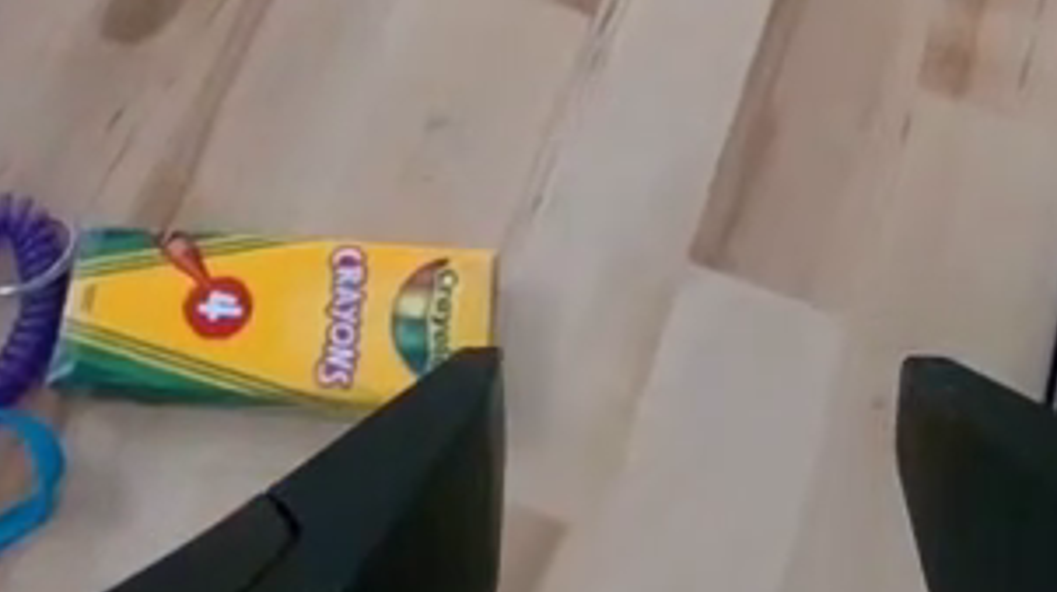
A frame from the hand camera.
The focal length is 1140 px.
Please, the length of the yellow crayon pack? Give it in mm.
approximately 96 mm

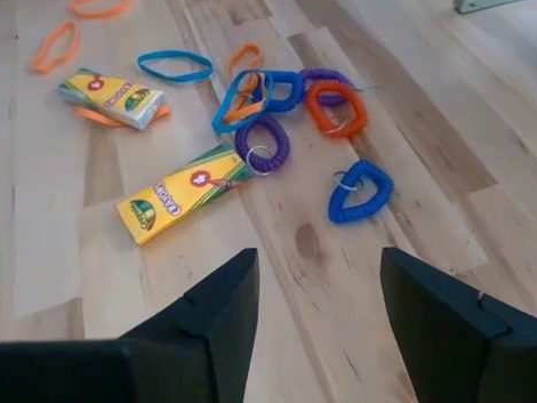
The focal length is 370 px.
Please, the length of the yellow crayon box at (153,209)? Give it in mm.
approximately 95 mm

